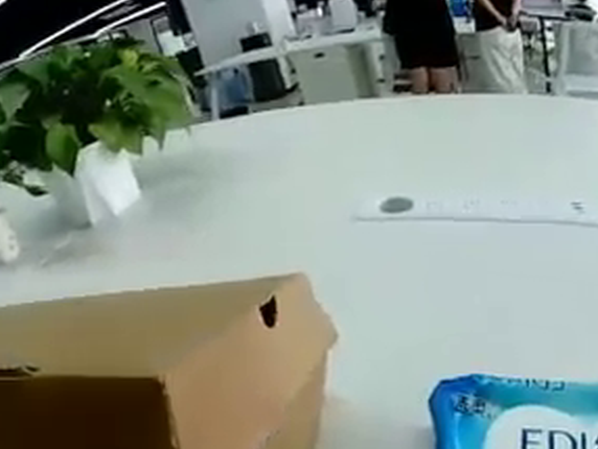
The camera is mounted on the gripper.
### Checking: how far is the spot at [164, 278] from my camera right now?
17.8 inches.

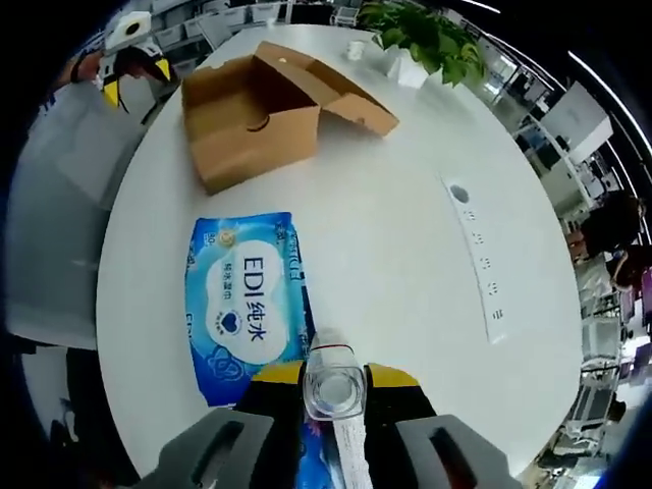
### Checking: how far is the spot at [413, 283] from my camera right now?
9.8 inches.

